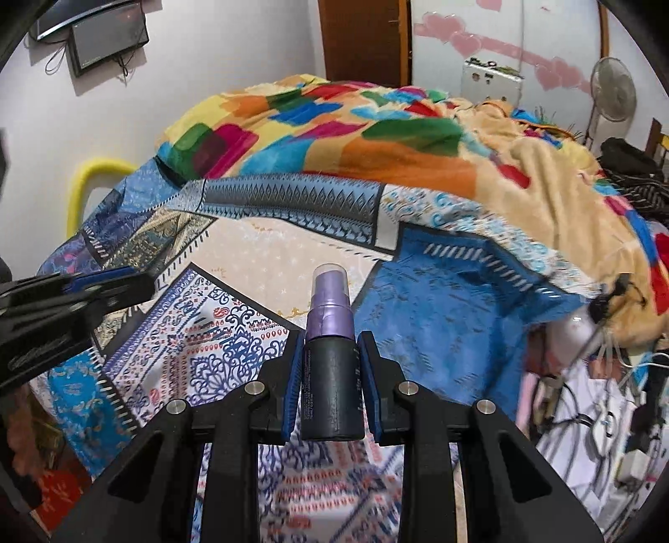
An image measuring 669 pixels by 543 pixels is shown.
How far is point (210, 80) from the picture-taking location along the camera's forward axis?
109.7cm

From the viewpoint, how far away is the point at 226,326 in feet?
0.71

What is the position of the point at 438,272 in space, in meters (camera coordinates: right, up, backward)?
(0.116, 0.004, -0.252)

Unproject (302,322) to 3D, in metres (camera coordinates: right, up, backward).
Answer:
(-0.021, -0.039, -0.214)

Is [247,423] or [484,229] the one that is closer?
[247,423]

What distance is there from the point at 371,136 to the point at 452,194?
0.14 m

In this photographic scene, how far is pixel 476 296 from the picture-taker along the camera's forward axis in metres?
0.21

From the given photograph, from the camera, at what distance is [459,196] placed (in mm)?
257

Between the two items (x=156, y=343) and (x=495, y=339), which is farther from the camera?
(x=156, y=343)

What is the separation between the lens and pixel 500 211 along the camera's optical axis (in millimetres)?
249

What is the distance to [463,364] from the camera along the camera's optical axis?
175 mm

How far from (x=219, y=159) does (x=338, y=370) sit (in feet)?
1.81

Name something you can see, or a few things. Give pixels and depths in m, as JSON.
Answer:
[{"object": "small spray bottle", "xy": [332, 359], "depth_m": 0.093}]

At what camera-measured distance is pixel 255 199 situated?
0.39m

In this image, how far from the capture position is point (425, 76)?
1252mm

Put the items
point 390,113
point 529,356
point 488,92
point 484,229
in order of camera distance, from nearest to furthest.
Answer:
point 529,356
point 484,229
point 390,113
point 488,92

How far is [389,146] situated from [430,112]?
1.346 feet

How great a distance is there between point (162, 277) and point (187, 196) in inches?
14.06
